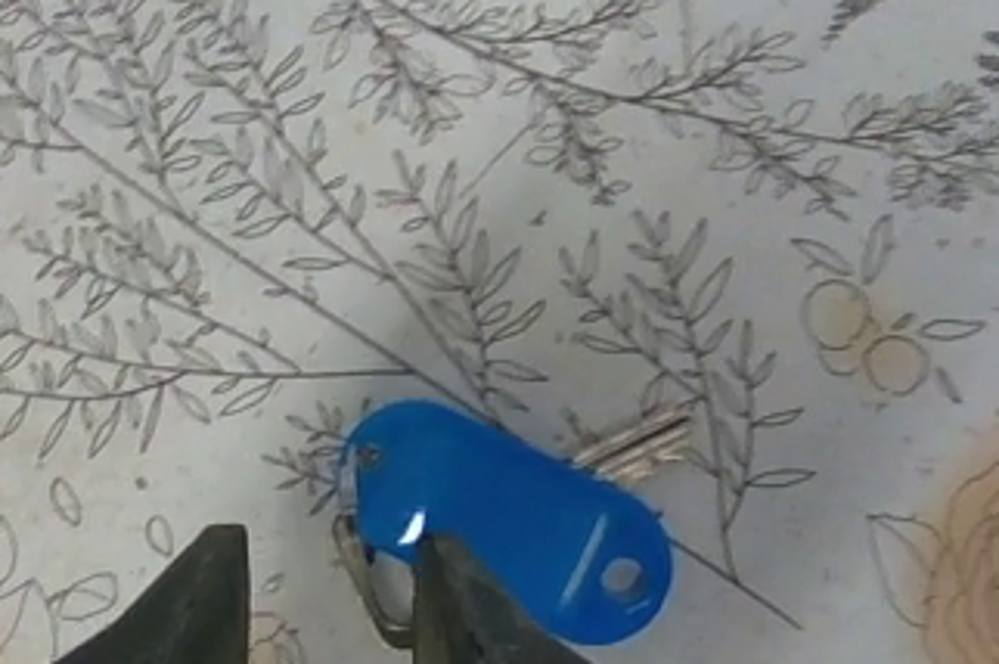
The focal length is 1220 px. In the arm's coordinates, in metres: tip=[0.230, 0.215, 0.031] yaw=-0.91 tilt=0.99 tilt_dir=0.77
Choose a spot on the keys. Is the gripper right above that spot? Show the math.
Keys: pixel (525, 535)
Where the gripper would land: (357, 559)
Gap right in the picture ≈ 0.024 m
Gap up in the picture ≈ 0.003 m
Picture right, in the arm's axes = (cos(yaw), sin(yaw)) = (cos(-0.91), sin(-0.91)) = (0.614, -0.790)
Picture up, in the arm's axes = (-sin(yaw), cos(yaw)) = (0.790, 0.614)
Move = gap right × picture right + gap up × picture up = 0.024 × (0.614, -0.790) + 0.003 × (0.790, 0.614) = (0.017, -0.017) m
Target = tip + move = (0.230, 0.215) + (0.017, -0.017) = (0.247, 0.198) m
Distance to move = √(0.017² + (-0.017)²) = 0.024 m
Lined up (within 0.02 m)? 0.024 ≥ 0.02, so no
